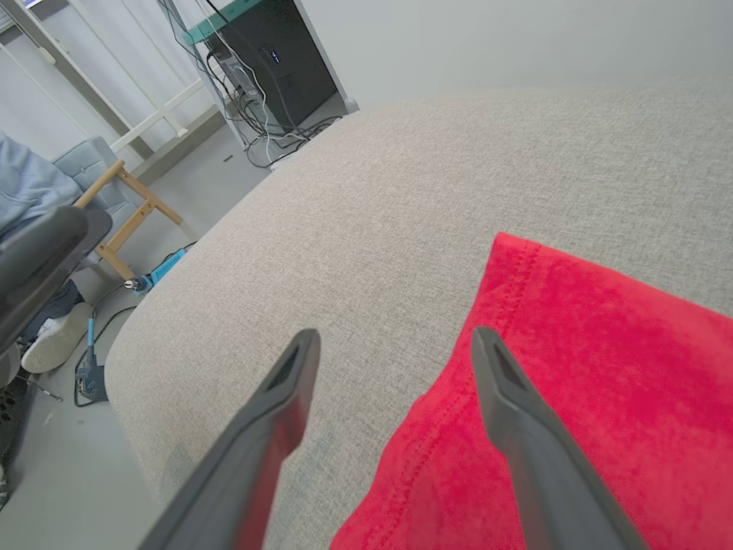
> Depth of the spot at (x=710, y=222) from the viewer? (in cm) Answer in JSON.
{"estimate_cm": 16.7}
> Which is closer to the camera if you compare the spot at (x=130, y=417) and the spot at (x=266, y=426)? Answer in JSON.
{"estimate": "spot at (x=266, y=426)"}
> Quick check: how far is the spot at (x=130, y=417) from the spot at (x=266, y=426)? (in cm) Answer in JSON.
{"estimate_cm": 30.5}
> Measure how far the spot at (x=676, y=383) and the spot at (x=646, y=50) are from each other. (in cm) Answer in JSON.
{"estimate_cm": 55.9}
